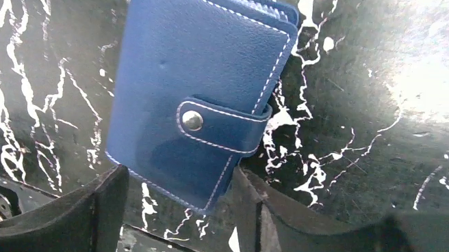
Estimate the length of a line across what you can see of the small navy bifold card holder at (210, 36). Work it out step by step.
Physical size: about 7.1 cm
Edge pixels: (118, 68), (270, 116)
Apparent size = sqrt((270 - 118)^2 + (116 - 68)^2) = 159 px
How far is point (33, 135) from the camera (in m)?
0.224
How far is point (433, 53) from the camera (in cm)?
10.9
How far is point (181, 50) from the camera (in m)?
0.119
